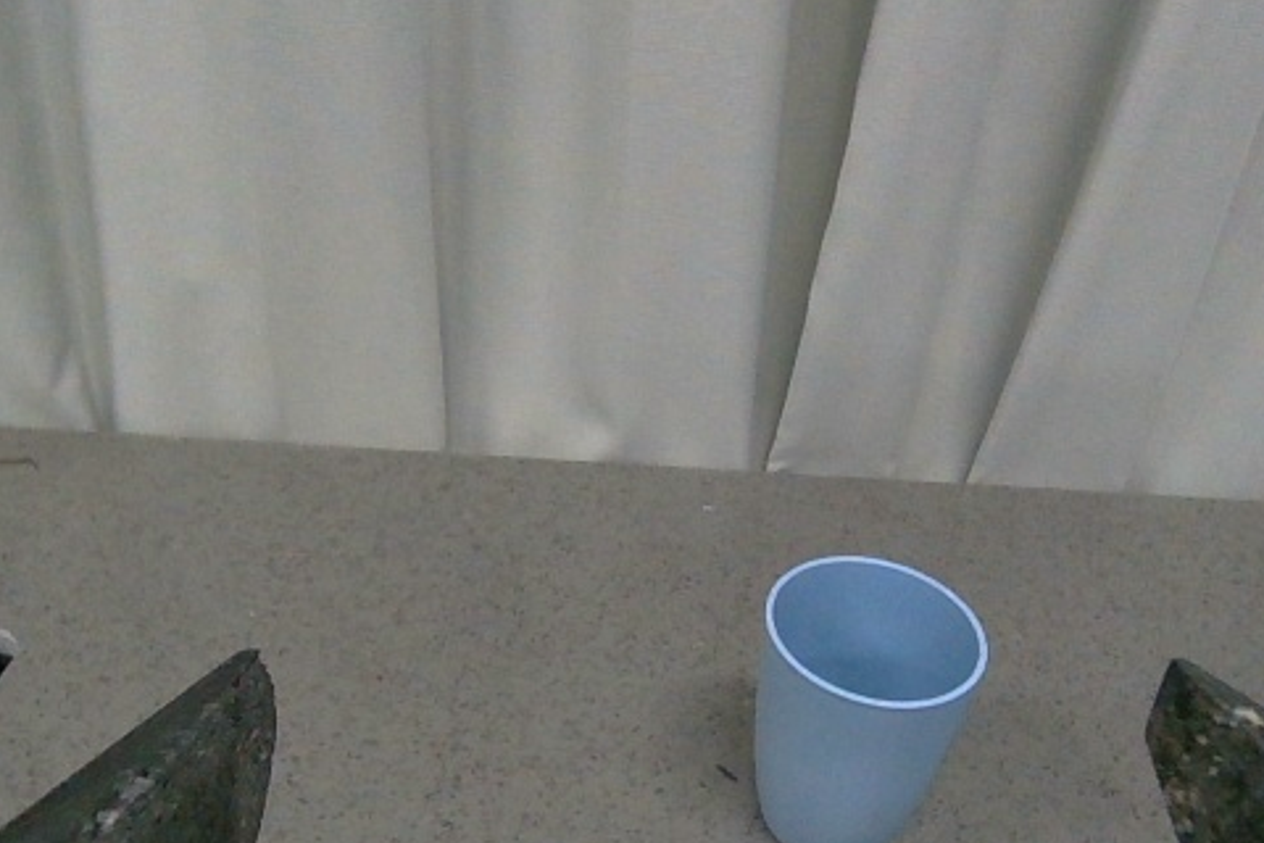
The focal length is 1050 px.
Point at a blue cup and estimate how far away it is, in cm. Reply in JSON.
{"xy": [870, 704], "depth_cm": 33.7}
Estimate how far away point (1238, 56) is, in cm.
50.9
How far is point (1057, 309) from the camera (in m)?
0.586
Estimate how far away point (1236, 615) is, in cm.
55.5
